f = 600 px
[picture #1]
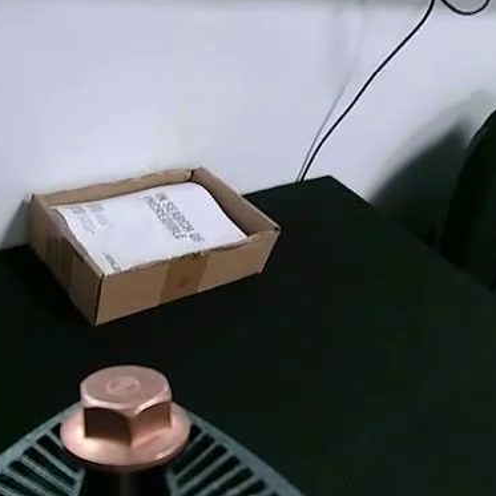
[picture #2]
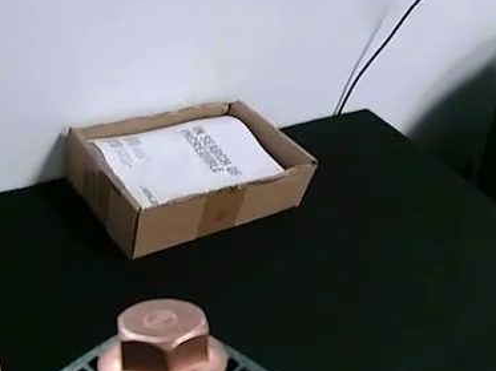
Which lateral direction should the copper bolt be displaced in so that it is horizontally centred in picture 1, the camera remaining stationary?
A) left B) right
B
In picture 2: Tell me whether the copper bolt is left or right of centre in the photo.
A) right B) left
B
